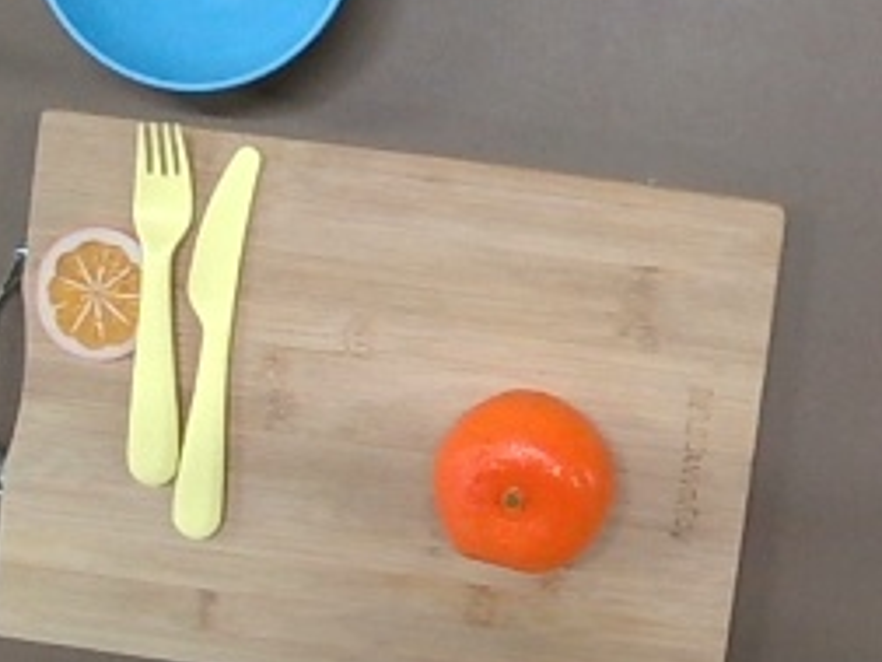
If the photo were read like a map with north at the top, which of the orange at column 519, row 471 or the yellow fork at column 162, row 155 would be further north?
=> The yellow fork.
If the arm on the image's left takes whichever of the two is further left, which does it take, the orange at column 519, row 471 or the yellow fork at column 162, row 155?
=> The yellow fork.
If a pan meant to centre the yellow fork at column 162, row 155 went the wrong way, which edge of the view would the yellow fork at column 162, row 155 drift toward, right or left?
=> Left.
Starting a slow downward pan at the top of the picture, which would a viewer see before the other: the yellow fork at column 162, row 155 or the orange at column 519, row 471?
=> The yellow fork.
